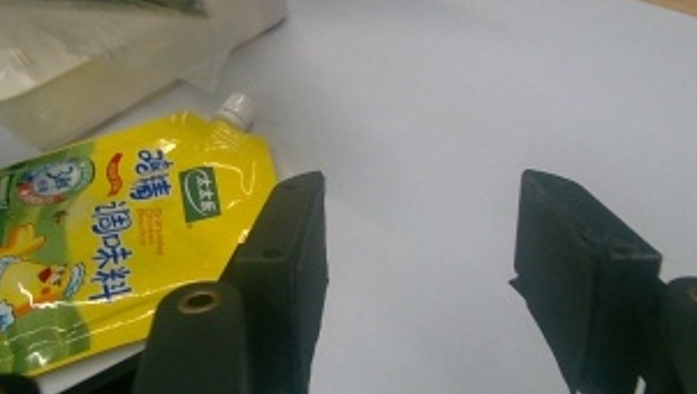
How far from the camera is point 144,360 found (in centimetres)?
5.9

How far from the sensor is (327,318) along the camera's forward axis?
0.790ft

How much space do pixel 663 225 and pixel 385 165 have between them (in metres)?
0.149

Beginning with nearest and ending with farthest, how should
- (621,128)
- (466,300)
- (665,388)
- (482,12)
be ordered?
(665,388)
(466,300)
(621,128)
(482,12)

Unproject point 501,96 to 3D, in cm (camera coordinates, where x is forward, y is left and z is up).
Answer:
(31.6, -9.9, 6.5)

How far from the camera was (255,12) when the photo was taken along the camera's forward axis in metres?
0.374

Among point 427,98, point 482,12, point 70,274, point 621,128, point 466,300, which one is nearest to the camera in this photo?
point 466,300

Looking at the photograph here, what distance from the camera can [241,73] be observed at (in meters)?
0.370

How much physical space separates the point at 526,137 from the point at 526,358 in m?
0.133

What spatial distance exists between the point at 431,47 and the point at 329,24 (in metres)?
0.088

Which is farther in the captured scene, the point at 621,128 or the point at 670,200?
the point at 621,128

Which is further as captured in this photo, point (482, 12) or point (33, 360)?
point (482, 12)

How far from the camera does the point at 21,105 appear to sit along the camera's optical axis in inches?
11.98

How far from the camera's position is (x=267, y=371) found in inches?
3.00

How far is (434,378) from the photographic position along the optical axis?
0.216 meters

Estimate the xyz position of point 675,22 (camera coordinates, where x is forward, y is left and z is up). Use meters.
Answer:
(0.337, -0.232, 0.124)

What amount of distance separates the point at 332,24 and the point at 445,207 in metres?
0.200

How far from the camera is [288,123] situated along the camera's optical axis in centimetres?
33.0

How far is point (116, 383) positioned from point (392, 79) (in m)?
0.301

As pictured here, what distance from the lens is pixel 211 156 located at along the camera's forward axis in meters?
0.299

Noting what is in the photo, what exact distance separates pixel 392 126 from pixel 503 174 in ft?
0.251

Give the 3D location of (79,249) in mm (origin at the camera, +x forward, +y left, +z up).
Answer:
(266, 136, -26)
